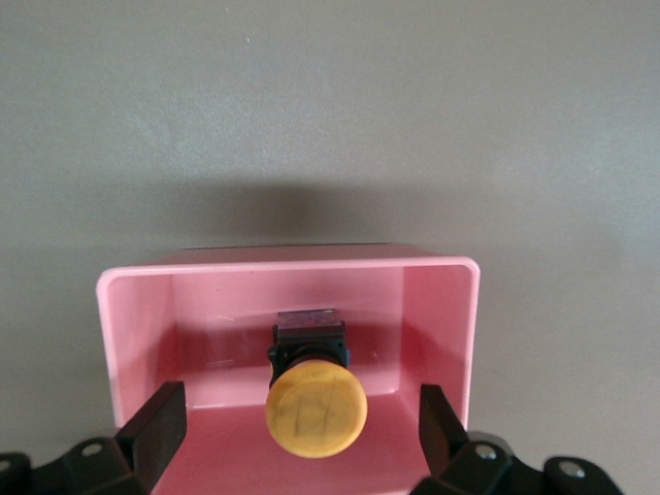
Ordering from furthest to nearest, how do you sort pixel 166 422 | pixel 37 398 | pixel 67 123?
pixel 37 398 > pixel 67 123 > pixel 166 422

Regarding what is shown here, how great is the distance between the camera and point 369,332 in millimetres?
232

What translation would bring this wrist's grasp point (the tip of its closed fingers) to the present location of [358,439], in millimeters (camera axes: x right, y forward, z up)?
(24, 44, -40)

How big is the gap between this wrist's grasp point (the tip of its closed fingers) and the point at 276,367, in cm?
2.4

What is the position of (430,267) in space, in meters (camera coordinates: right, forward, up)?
(0.048, 0.195, -0.009)

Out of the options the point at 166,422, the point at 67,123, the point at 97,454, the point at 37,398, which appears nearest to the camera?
the point at 97,454

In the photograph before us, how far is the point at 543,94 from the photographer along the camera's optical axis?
22.3 centimetres

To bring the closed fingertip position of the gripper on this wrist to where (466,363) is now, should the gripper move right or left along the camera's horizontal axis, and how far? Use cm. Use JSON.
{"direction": "right", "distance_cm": 6.8}

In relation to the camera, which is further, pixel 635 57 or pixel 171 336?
pixel 635 57

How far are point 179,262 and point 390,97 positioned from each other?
13.7 centimetres

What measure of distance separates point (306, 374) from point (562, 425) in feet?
0.716

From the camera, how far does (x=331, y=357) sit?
16.8 centimetres

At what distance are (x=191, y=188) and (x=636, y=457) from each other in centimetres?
35.1

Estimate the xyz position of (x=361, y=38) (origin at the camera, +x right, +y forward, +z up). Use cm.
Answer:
(1.5, 20.3, 10.8)

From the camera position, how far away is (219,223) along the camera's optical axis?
0.685 feet

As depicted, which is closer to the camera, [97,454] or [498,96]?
[97,454]

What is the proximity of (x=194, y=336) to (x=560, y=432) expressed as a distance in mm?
249

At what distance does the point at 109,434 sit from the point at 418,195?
0.707 feet

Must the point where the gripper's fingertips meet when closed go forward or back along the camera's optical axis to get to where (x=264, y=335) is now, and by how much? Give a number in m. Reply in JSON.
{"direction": "forward", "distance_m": 0.059}

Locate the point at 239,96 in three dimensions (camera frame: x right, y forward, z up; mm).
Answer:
(-46, 199, 76)

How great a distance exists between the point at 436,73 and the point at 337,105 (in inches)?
2.23

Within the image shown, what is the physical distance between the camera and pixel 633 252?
0.827 ft

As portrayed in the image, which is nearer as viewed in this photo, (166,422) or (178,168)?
(166,422)

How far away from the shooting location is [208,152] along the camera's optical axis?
0.201 metres

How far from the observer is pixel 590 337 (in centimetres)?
25.9

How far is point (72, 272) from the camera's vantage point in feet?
0.663

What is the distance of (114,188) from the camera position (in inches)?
7.79
